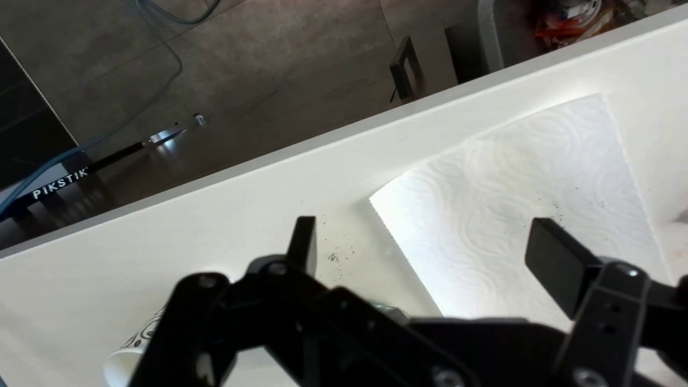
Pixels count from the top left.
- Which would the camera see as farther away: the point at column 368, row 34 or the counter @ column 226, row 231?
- the point at column 368, row 34
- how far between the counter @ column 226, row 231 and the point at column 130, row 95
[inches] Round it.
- 42 inches
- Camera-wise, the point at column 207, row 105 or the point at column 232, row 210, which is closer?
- the point at column 232, row 210
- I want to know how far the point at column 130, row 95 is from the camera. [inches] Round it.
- 48 inches
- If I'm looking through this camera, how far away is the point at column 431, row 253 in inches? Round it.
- 13 inches
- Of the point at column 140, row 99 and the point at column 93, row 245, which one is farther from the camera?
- the point at column 140, row 99
